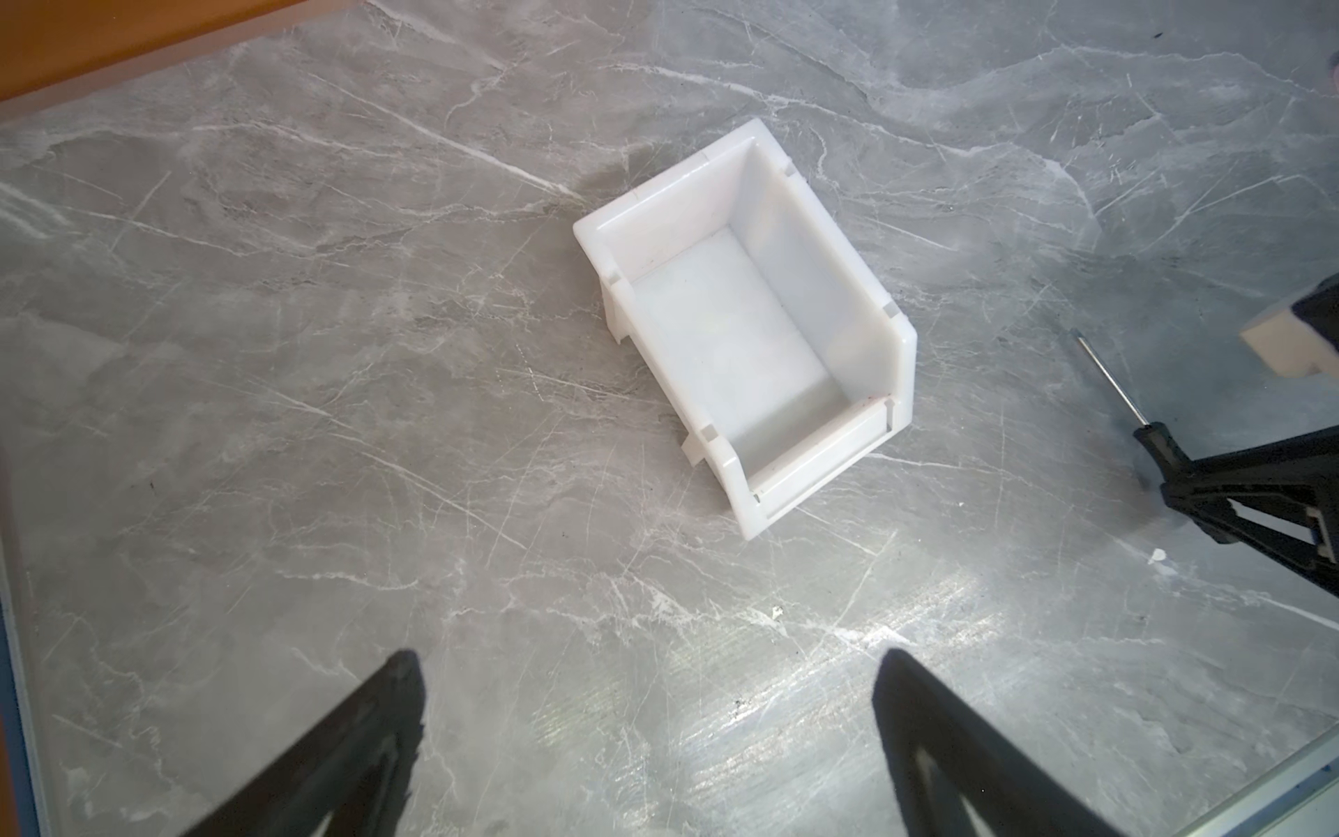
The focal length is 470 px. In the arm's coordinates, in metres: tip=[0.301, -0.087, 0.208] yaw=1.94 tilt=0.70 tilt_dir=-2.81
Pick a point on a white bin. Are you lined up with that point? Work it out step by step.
White bin: at (774, 338)
Going straight down, the gripper lands at: (648, 578)
Gap right in the picture ≈ 0.084 m
Gap up in the picture ≈ 0.145 m
Picture right, in the arm's axes = (cos(yaw), sin(yaw)) = (cos(1.94), sin(1.94)) = (-0.361, 0.933)
Picture up, in the arm's axes = (-sin(yaw), cos(yaw)) = (-0.933, -0.361)
Move = gap right × picture right + gap up × picture up = 0.084 × (-0.361, 0.933) + 0.145 × (-0.933, -0.361) = (-0.166, 0.026) m
Target = tip + move = (0.301, -0.087) + (-0.166, 0.026) = (0.135, -0.061) m
Distance to move = √((-0.166)² + 0.026²) = 0.168 m
Lined up (within 0.02 m)? 0.168 ≥ 0.02, so no
